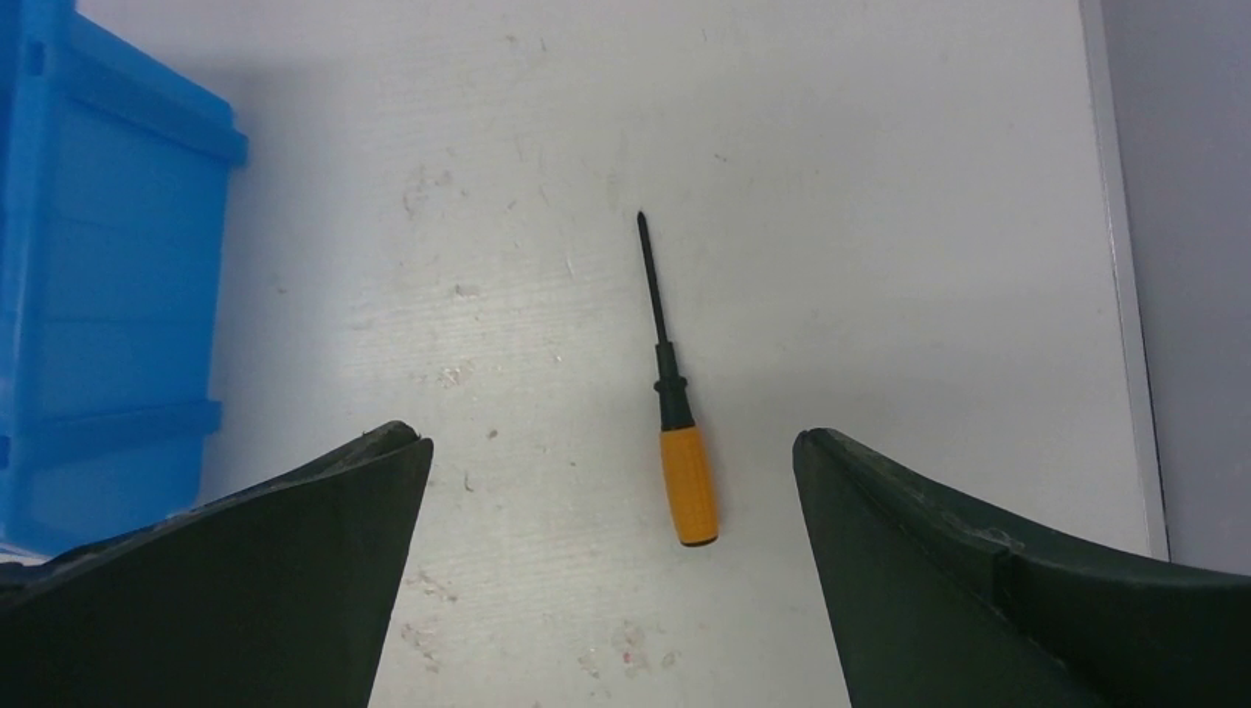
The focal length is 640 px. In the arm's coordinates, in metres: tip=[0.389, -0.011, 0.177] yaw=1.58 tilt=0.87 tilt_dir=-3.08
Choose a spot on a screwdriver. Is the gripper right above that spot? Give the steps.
Screwdriver: at (674, 398)
Where the gripper would land: (634, 388)
Error right in the image: about 0.019 m
Error up in the image: about -0.005 m
Image right, in the arm's axes = (cos(yaw), sin(yaw)) = (cos(1.58), sin(1.58)) = (-0.009, 1.000)
Image up, in the arm's axes = (-sin(yaw), cos(yaw)) = (-1.000, -0.009)
Move = error right * image right + error up * image up = 0.019 * (-0.009, 1.000) + (-0.005) * (-1.000, -0.009) = (0.005, 0.019) m
Goal = tip + move = (0.389, -0.011) + (0.005, 0.019) = (0.394, 0.008) m
Length of the move = sqrt(0.005^2 + 0.019^2) = 0.01965 m
Lined up (within 0.02 m)? 0.01965 < 0.02, so yes
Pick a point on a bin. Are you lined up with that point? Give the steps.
Bin: at (104, 295)
Where the gripper would land: (634, 388)
Error right in the image: about -0.211 m
Error up in the image: about 0.041 m
Image right, in the arm's axes = (cos(yaw), sin(yaw)) = (cos(1.58), sin(1.58)) = (-0.009, 1.000)
Image up, in the arm's axes = (-sin(yaw), cos(yaw)) = (-1.000, -0.009)
Move = error right * image right + error up * image up = -0.211 * (-0.009, 1.000) + 0.041 * (-1.000, -0.009) = (-0.039, -0.211) m
Goal = tip + move = (0.389, -0.011) + (-0.039, -0.211) = (0.350, -0.222) m
Length of the move = sqrt((-0.039)^2 + (-0.211)^2) = 0.215 m
Lined up (within 0.02 m)? 0.215 >= 0.02, so no
